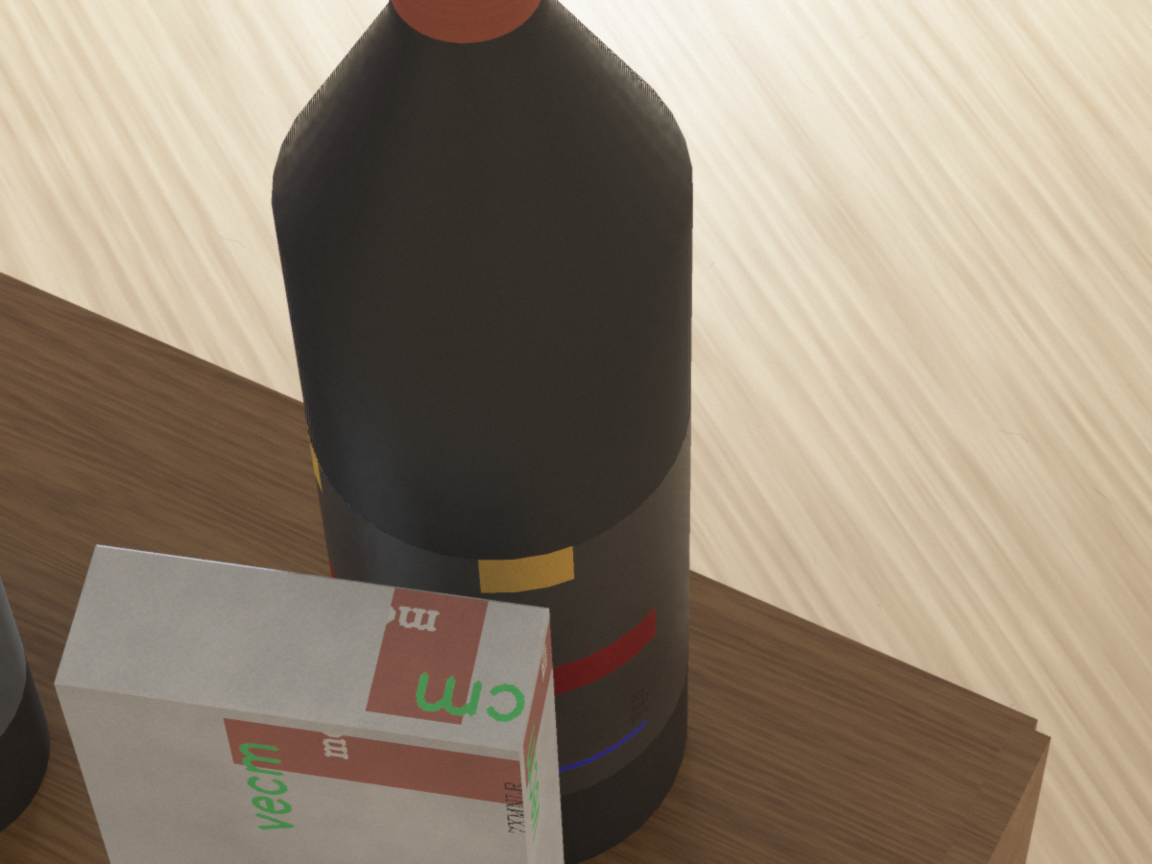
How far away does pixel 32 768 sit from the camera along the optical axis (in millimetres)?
859

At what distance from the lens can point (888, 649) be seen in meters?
1.458

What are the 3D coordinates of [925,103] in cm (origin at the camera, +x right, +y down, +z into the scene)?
(17.4, -16.3, 163.1)

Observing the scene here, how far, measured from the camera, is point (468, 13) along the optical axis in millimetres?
616

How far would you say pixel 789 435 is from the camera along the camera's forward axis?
4.995 feet

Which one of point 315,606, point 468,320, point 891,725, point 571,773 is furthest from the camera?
point 891,725

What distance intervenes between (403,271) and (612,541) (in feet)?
0.348

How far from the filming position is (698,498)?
1.504 metres

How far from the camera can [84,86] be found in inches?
64.94

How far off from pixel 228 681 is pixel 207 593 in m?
0.022

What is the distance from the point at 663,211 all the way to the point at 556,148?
0.035 m

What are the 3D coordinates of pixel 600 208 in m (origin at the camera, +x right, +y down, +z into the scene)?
(0.005, -0.044, 0.654)

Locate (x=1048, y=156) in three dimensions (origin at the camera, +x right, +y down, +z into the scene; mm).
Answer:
(232, -135, 1611)

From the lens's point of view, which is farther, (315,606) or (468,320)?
(315,606)

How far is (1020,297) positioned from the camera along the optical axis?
1.564 metres

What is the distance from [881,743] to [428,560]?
0.190m

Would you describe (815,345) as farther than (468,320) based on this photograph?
Yes

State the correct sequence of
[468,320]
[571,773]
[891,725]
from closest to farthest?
1. [468,320]
2. [571,773]
3. [891,725]

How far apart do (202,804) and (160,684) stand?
4.7cm

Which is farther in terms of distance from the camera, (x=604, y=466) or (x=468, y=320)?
(x=604, y=466)

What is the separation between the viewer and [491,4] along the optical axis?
61.5 cm

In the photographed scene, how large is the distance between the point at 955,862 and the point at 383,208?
0.289 metres

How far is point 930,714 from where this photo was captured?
34.45 inches
